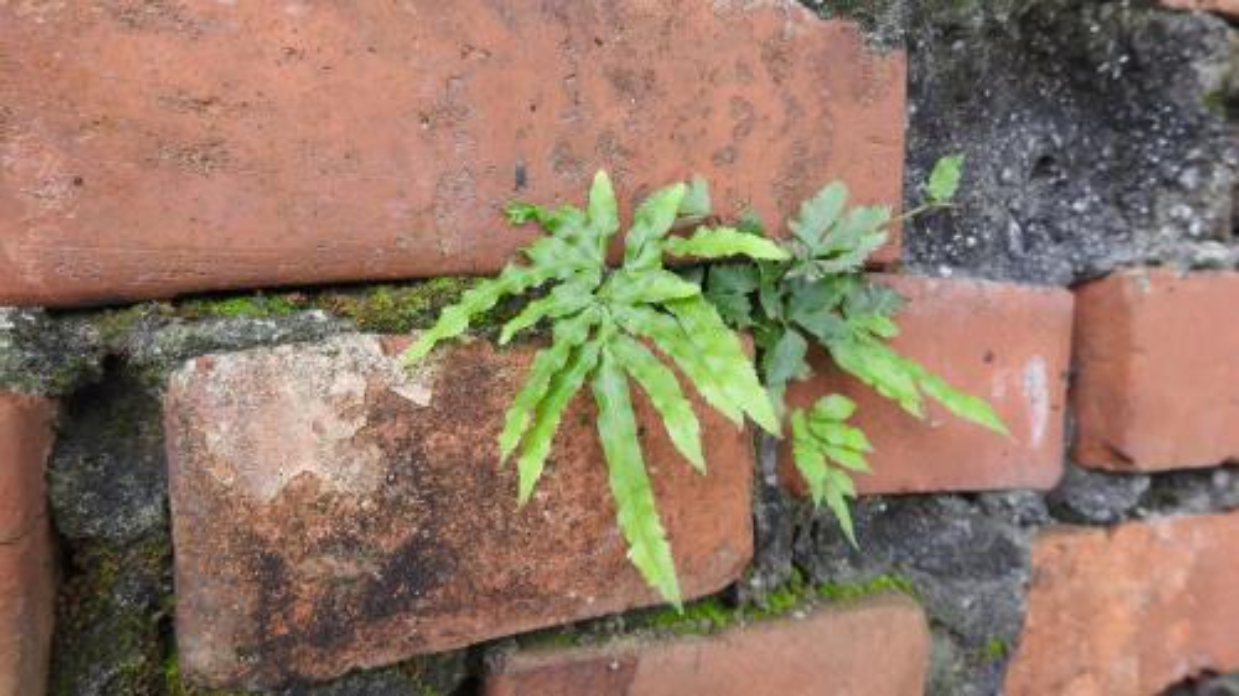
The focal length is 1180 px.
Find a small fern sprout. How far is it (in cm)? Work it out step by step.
Location: (620, 345)
Edge pixels: (600, 172), (665, 598)
Span in pixels = sqrt((665 - 600)**2 + (598 - 172)**2) = 431 px
Actual span ~ 14.7 cm
Distance = focal length * actual span / span in pixels = 1180 * 14.7 / 431 = 40.2 cm
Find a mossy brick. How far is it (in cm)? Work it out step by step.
Location: (407, 508)
Edge pixels: (174, 513), (749, 508)
Span in pixels = sqrt((749 - 174)**2 + (513 - 508)**2) = 575 px
Actual span ~ 19.2 cm
Distance = focal length * actual span / span in pixels = 1180 * 19.2 / 575 = 39.4 cm
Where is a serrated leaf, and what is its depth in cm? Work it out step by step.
Location: (633, 481)
Edge pixels: (603, 352), (677, 608)
Span in pixels = sqrt((677 - 603)**2 + (608 - 352)**2) = 266 px
Actual span ~ 8.9 cm
Distance = focal length * actual span / span in pixels = 1180 * 8.9 / 266 = 39.5 cm
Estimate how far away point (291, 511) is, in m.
0.386
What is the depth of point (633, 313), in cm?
40.9
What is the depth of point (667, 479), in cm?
43.0
